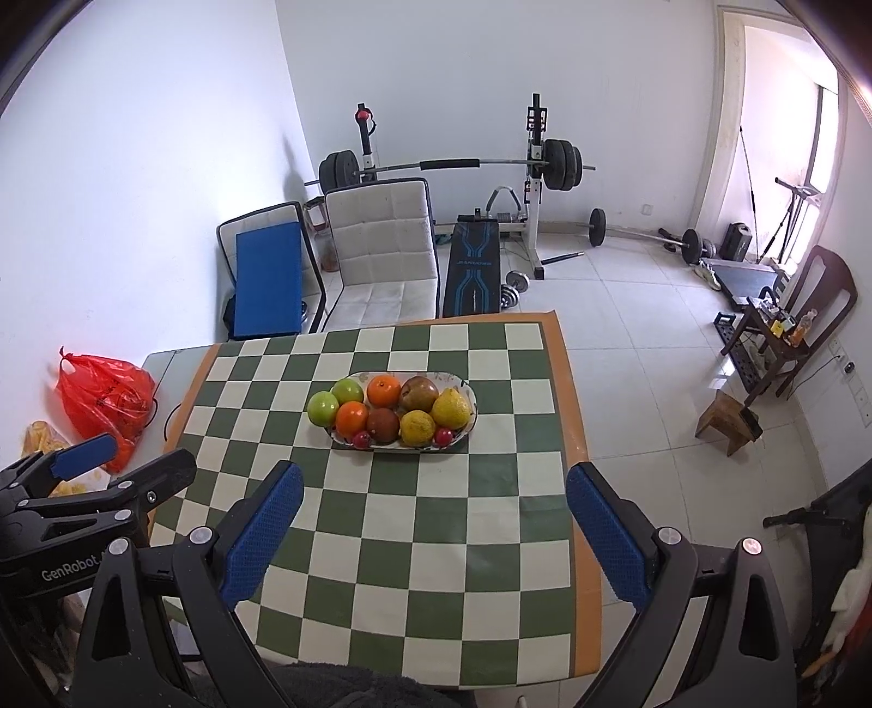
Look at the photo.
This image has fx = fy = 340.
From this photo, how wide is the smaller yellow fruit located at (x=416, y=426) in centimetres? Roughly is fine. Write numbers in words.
Six centimetres
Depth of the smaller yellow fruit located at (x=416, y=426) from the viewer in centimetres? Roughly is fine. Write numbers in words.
Fifty-one centimetres
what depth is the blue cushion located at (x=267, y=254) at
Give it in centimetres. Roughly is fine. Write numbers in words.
One hundred fourteen centimetres
